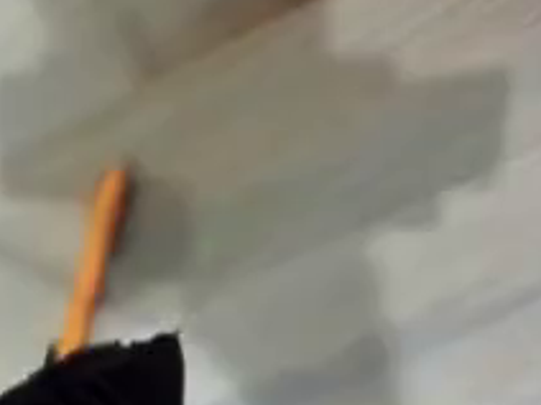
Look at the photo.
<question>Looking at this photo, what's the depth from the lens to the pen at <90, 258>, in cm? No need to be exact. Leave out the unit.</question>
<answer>35</answer>
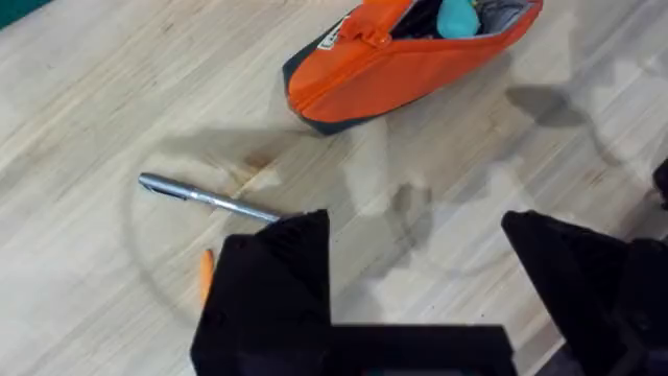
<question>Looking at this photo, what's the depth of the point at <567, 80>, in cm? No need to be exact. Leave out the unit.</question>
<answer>41</answer>
